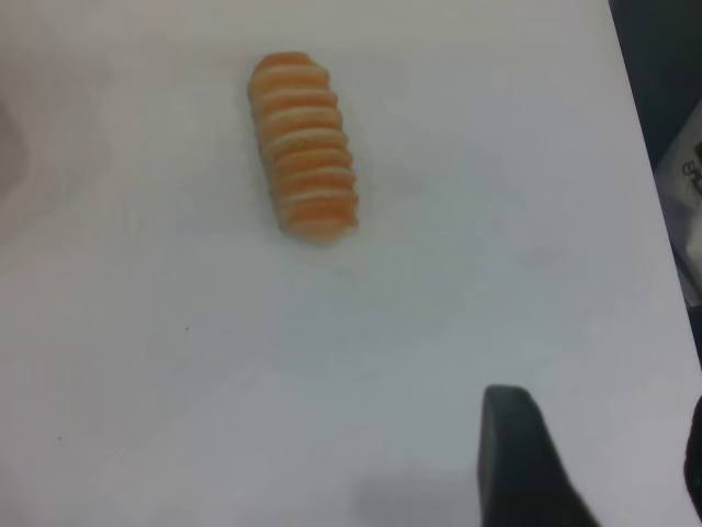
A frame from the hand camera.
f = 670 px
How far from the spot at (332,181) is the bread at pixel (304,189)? From the bread at pixel (304,189) to the spot at (332,181) it is 0.8 inches.
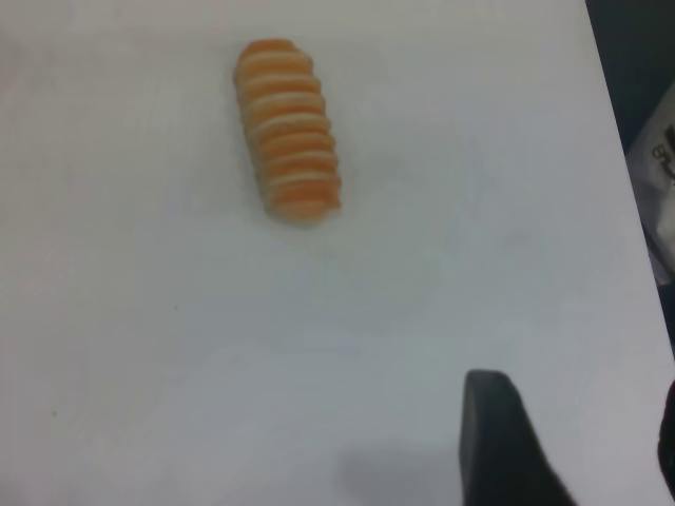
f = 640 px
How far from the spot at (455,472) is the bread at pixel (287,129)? From the bread at pixel (287,129) to the spot at (455,472) it is 10.5 inches.
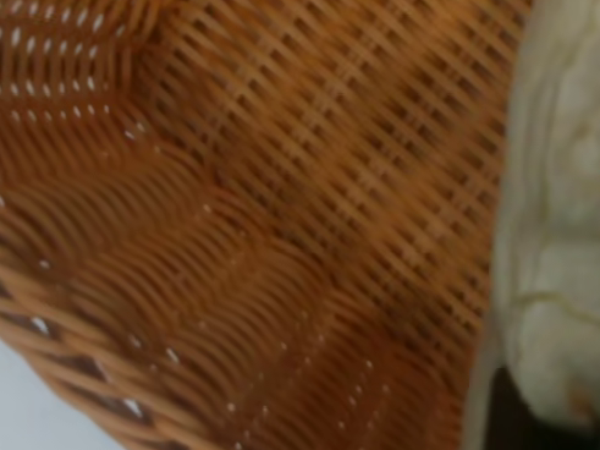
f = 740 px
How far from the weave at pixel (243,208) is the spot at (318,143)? From the spot at (318,143) to the weave at pixel (243,208) it is 1.2 inches.
